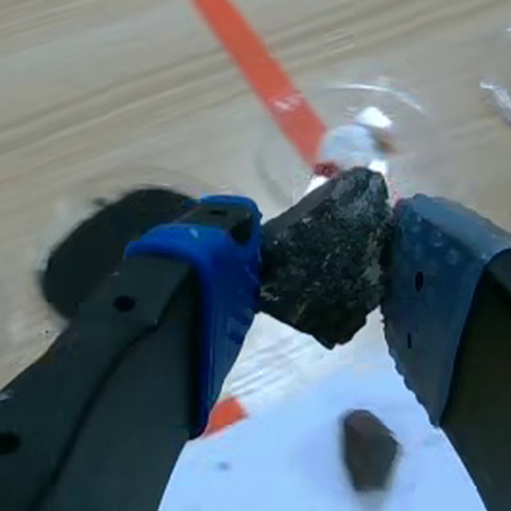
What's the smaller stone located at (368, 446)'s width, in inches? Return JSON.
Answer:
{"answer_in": 0.8}
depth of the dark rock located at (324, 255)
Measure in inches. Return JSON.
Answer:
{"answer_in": 5.8}
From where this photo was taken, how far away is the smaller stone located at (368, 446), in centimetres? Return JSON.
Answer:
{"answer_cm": 25.8}
